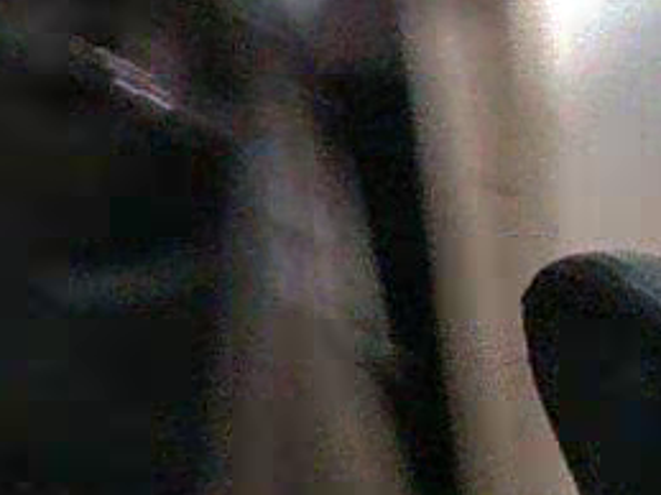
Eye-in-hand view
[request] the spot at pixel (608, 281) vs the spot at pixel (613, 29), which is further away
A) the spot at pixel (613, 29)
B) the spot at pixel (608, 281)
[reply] A) the spot at pixel (613, 29)
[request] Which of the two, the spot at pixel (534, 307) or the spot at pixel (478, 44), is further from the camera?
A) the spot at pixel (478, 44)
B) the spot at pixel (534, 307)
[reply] A) the spot at pixel (478, 44)
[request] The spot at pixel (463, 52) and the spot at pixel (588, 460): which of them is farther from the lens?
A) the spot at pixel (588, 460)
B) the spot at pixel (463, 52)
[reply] B) the spot at pixel (463, 52)
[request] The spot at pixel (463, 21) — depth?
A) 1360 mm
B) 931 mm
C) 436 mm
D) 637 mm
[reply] C) 436 mm
